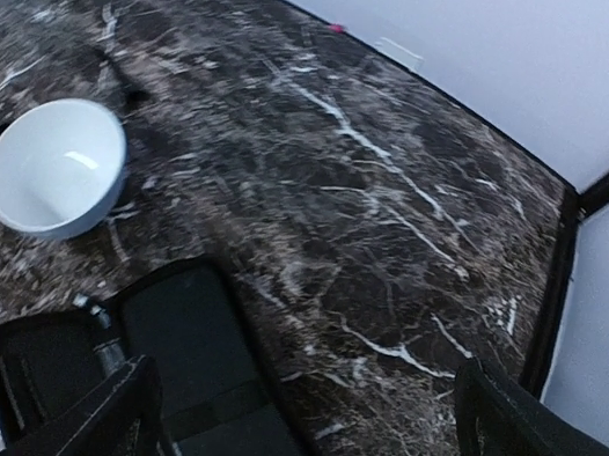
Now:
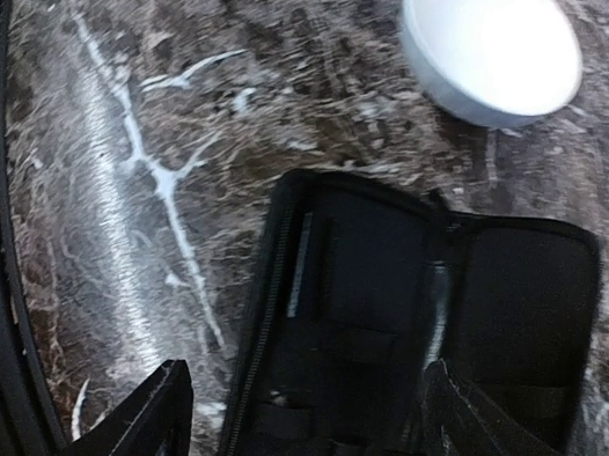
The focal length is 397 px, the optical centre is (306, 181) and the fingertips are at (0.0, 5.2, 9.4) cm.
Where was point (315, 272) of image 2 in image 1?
[25, 393]
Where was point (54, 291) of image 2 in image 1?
out of view
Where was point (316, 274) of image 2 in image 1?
[26, 394]
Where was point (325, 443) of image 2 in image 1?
out of view
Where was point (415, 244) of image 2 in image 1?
[81, 341]
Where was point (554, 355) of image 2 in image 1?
[228, 365]
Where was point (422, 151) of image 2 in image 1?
[64, 272]
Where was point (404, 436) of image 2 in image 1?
out of view
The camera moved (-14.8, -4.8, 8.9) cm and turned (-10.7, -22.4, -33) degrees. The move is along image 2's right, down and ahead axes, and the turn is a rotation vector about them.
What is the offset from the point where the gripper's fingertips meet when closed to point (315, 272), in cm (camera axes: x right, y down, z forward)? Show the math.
In image 1: (25, 393)
Lens distortion: too large to triangulate
Depth by eye ≈ 19.8 cm
Right of the camera = (x - centre x) · depth / focal length = (315 - 306) · 19.8 / 397 = 0.4 cm
Down from the camera = (y - centre y) · depth / focal length = (272 - 181) · 19.8 / 397 = 4.5 cm
From the fingertips = (right, down, depth) - fingertips = (0.4, 4.5, 19.8) - (0.0, 5.2, 9.4) = (0.4, -0.7, 10.4) cm
Is that point where the fingertips would close? no
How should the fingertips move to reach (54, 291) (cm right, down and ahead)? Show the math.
In image 1: out of view, so can't triangulate
Depth by eye ≈ 20.1 cm
Right of the camera ≈ -15.2 cm
Down from the camera ≈ 6.6 cm
From the fingertips = (right, down, depth) - fingertips = (-15.2, 6.6, 20.1) - (0.0, 5.2, 9.4) = (-15.2, 1.4, 10.7) cm
Is that point where the fingertips would close? no
